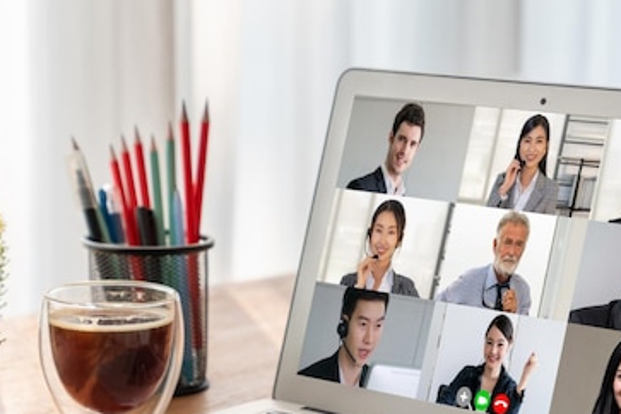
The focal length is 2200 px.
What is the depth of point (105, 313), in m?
1.268
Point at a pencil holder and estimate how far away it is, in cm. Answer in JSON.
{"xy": [173, 276], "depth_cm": 137.2}
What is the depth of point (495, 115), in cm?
127.4
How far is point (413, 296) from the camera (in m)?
1.281
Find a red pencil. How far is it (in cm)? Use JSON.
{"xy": [201, 173], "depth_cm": 137.3}
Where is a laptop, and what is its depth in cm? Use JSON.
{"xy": [445, 343], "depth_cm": 126.1}
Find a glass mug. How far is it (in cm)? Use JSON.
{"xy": [112, 354], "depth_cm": 125.5}
